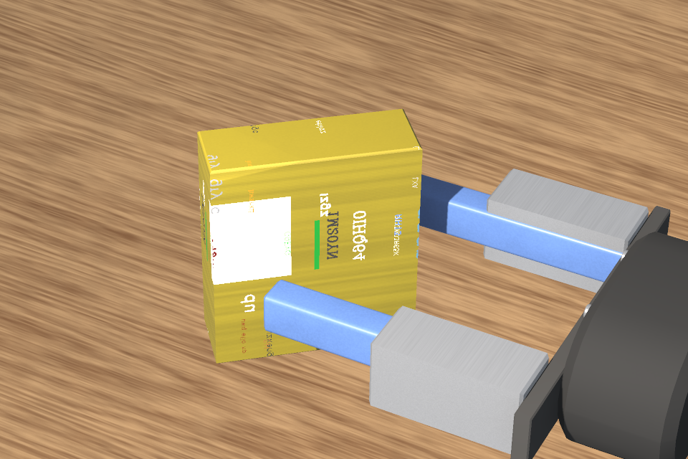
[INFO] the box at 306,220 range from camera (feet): 2.2
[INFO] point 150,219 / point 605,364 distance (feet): 5.1
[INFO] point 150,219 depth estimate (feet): 7.0
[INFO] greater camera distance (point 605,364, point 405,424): point 405,424
